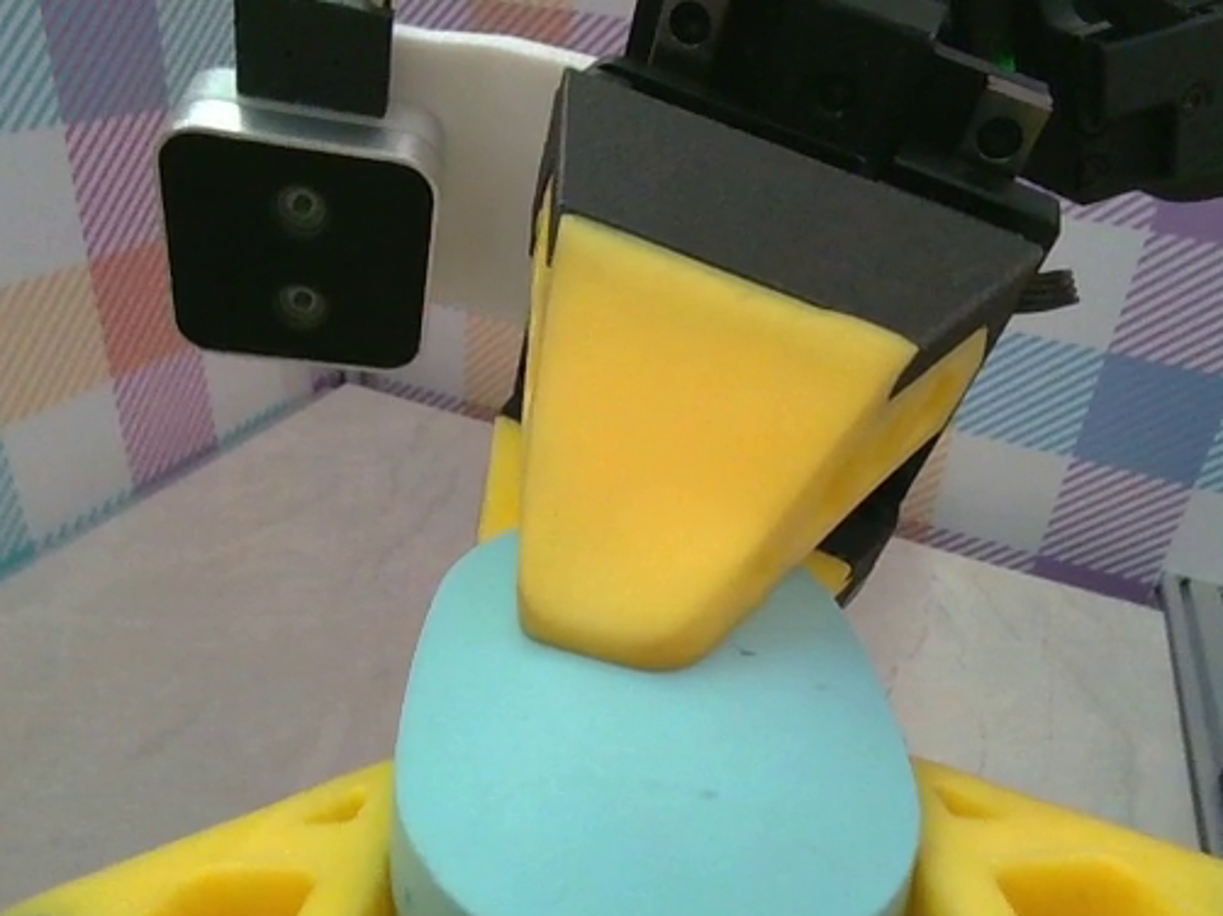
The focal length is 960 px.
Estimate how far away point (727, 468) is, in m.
0.079
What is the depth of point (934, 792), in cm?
7.5
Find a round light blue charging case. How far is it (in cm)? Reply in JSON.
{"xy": [637, 853], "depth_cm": 6.0}
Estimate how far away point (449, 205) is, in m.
0.168
